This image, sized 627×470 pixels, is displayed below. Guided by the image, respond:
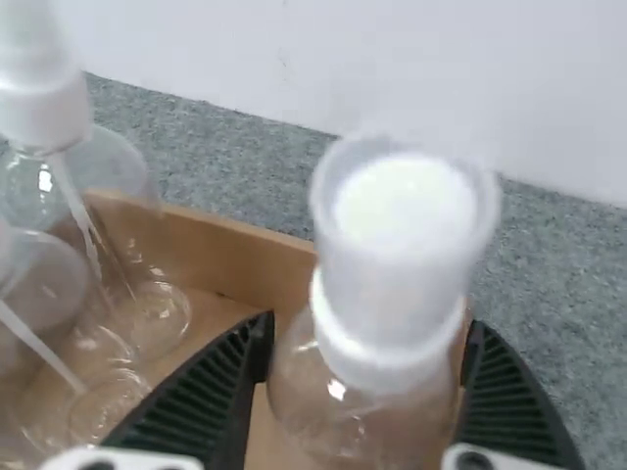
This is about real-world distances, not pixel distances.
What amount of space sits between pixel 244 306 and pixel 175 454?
0.451 ft

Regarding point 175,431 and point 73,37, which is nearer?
point 175,431

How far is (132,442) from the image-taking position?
0.260 ft

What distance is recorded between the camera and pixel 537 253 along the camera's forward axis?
262 millimetres

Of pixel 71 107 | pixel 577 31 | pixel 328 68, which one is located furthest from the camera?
pixel 328 68

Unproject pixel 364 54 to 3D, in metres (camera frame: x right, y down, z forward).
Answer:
(0.026, -0.110, 0.269)

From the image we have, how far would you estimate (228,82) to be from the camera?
0.322 metres

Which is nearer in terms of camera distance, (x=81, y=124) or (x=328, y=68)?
(x=81, y=124)

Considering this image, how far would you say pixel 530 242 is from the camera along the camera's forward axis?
0.267 m

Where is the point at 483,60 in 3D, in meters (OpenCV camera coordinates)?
(0.090, -0.098, 0.248)

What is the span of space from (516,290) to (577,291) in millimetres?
35

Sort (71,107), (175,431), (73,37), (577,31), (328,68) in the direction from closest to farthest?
1. (175,431)
2. (71,107)
3. (577,31)
4. (328,68)
5. (73,37)

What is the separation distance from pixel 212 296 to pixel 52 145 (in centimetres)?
11.5

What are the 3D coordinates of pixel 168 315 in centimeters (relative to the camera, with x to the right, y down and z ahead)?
(-7.3, 3.7, 20.8)

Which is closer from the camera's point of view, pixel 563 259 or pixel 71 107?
pixel 71 107

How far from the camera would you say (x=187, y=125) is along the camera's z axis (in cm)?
32.7

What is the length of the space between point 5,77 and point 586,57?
0.252m

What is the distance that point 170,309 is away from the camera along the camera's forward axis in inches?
8.29

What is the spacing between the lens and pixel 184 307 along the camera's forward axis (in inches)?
8.40

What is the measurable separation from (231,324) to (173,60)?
21.7cm

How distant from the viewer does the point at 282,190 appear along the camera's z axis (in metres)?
0.282

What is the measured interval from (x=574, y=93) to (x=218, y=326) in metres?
0.226

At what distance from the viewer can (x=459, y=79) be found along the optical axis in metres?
0.260
